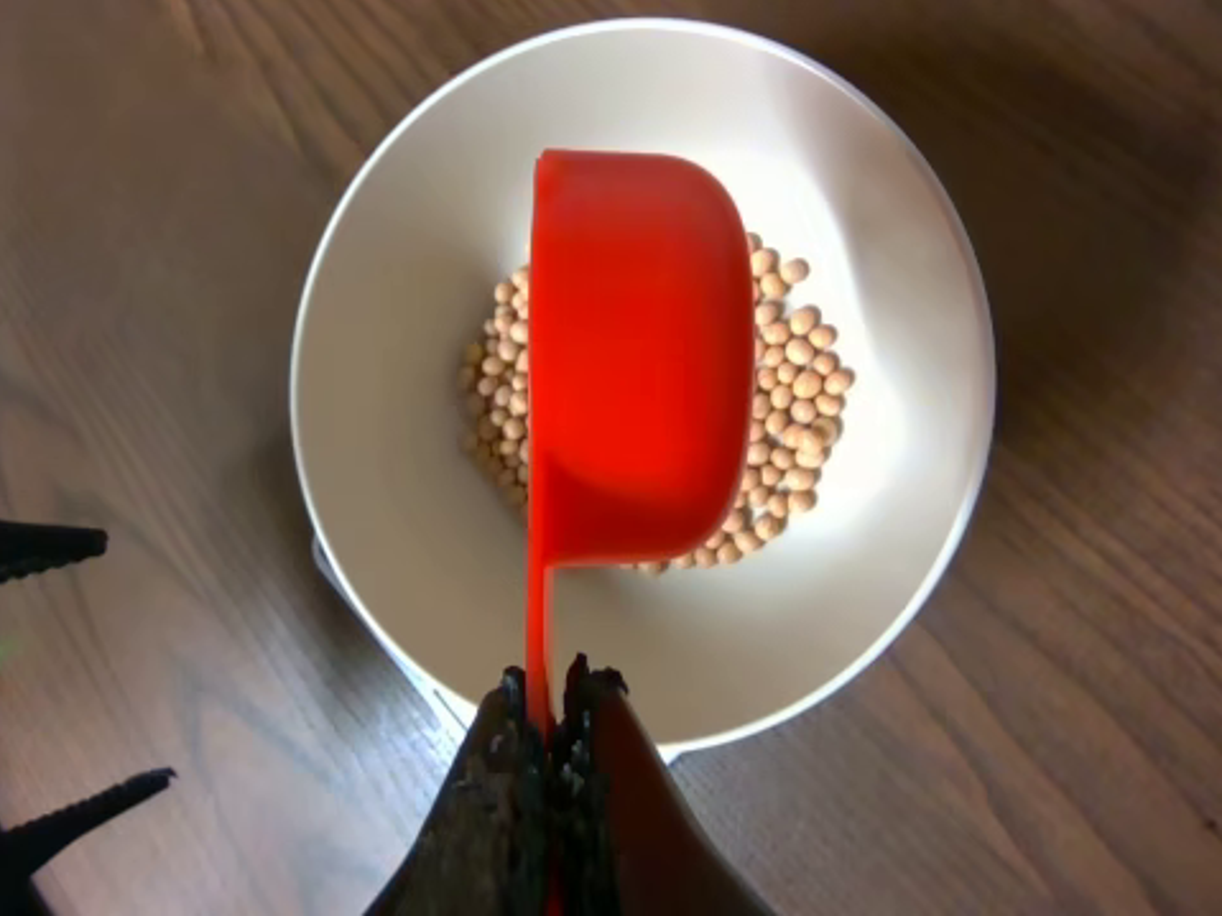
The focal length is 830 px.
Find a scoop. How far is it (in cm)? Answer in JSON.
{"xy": [644, 276], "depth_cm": 9.5}
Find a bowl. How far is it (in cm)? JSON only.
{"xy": [738, 639], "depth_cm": 21.1}
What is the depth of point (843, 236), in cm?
20.7
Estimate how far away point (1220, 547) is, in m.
0.23
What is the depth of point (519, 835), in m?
0.07
